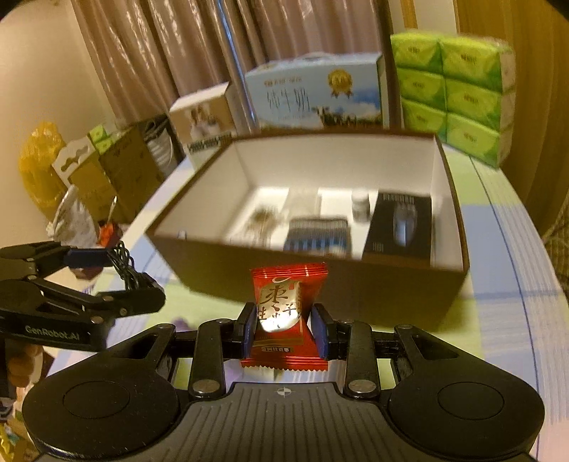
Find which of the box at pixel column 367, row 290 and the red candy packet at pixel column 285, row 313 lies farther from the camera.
the box

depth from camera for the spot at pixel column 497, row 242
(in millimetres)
294 millimetres

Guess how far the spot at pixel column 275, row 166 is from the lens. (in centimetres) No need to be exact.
45 centimetres

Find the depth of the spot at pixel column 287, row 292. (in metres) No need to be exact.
0.14 metres

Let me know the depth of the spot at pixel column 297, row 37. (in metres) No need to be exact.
1.01 metres

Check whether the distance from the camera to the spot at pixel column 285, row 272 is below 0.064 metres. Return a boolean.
false

